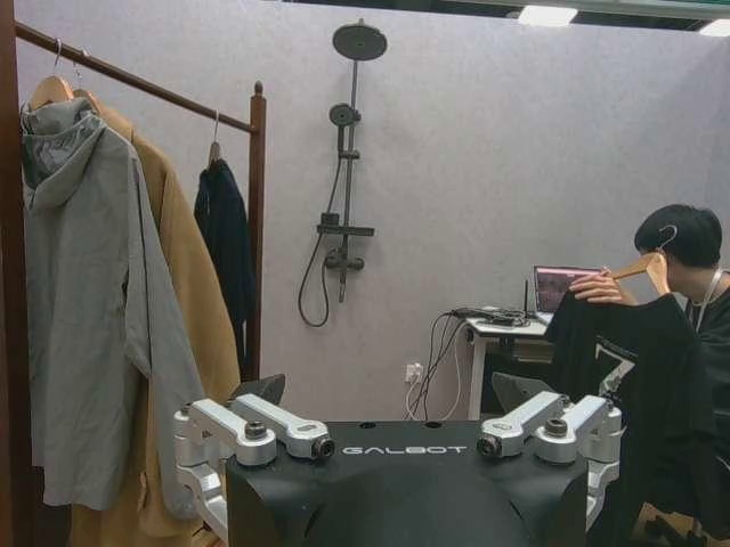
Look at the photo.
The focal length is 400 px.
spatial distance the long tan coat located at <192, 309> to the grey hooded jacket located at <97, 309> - 0.15 m
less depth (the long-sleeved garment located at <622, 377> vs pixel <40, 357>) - pixel <40, 357>
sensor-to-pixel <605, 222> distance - 1.96 m
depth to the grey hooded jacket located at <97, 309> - 0.65 m
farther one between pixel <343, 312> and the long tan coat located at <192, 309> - pixel <343, 312>
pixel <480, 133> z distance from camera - 1.91 m
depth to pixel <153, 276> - 0.62 m
